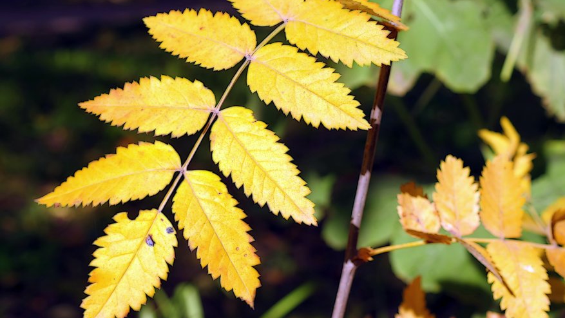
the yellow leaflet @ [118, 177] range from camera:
28.9 centimetres.
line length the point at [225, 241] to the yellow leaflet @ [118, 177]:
4.2 centimetres.
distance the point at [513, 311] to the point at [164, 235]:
12.2 centimetres.
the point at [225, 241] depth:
28.1 centimetres.
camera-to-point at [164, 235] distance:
28.5 centimetres.
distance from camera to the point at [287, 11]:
30.9 centimetres.
